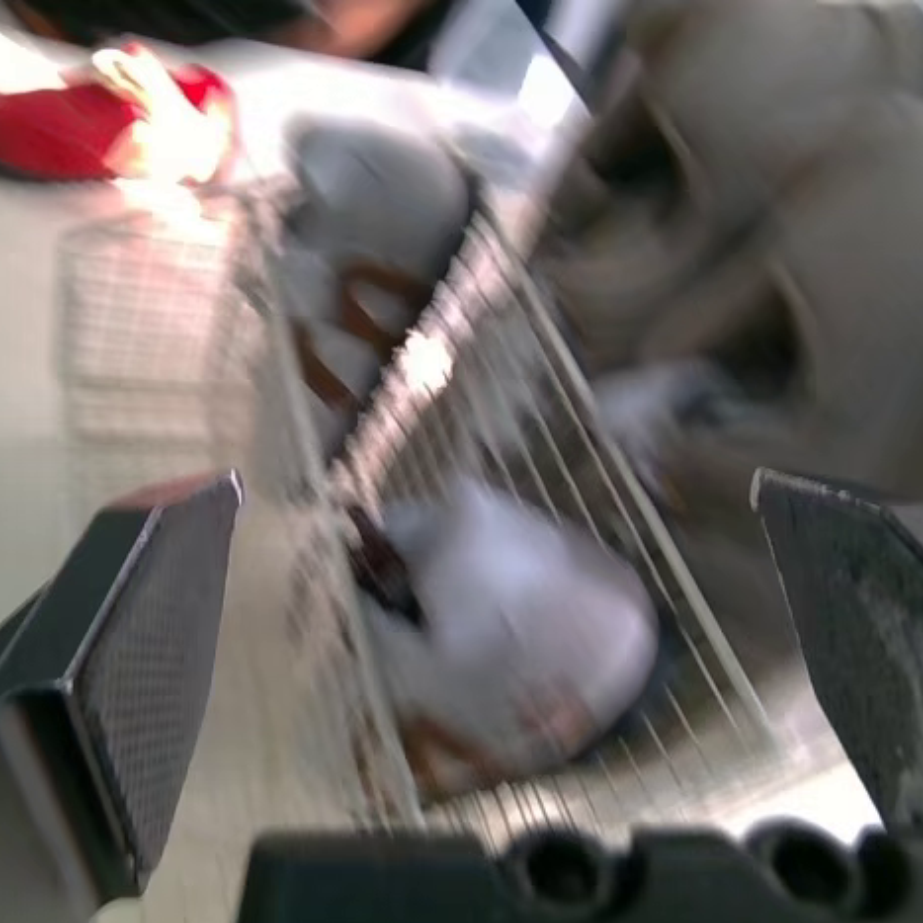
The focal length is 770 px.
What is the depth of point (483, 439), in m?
0.275
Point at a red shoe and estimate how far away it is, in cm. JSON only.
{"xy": [131, 119], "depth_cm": 45.4}
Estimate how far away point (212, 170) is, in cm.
52.6
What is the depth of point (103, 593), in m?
0.067
